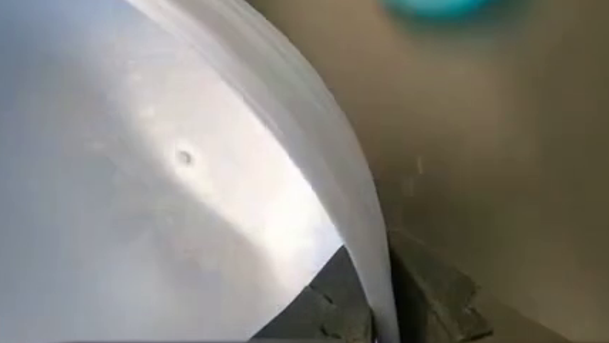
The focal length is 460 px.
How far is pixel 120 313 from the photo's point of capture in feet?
0.505

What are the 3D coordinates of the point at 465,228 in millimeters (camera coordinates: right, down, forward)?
(101, 36, 282)

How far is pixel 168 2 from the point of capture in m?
0.068

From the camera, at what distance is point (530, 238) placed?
0.269 metres

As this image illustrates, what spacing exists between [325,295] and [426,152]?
23.5 cm

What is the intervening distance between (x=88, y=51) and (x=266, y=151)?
57 mm

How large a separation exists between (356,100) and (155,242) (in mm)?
188

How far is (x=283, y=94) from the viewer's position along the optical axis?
0.077 m

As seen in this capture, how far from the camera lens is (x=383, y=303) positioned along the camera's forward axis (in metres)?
0.076

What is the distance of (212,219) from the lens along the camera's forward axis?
0.495 ft

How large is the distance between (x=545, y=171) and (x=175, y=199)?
219mm

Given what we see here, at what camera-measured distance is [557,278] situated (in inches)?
10.36

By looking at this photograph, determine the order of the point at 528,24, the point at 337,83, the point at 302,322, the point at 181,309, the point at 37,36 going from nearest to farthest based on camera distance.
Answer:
the point at 302,322 < the point at 37,36 < the point at 181,309 < the point at 528,24 < the point at 337,83

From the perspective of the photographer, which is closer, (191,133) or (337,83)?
(191,133)

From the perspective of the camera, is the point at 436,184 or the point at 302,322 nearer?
the point at 302,322

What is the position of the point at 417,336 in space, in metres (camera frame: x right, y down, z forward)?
(0.018, 0.027, 0.074)

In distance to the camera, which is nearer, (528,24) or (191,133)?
(191,133)

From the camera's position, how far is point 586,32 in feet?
0.853

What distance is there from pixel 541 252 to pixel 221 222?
20.7 cm

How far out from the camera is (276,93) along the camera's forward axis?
2.91 inches

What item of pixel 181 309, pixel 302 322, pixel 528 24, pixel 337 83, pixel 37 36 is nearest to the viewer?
pixel 302 322

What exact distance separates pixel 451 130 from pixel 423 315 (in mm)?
234

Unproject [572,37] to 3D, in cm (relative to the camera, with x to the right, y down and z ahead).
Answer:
(16.1, -8.0, 26.3)
